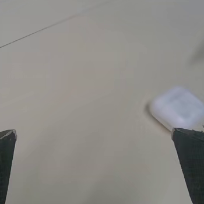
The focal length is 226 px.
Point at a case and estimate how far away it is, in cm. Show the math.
Location: (178, 107)
Edges: (161, 95), (196, 125)
Size in the image = √((196 − 161)² + (125 − 95)²) = 46 px
Real size ≈ 4.6 cm
Depth = focal length × real size / size in the image = 226 × 4.6 / 46 = 22.6 cm
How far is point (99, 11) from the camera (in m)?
0.36
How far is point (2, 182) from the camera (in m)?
0.08
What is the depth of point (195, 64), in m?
0.29
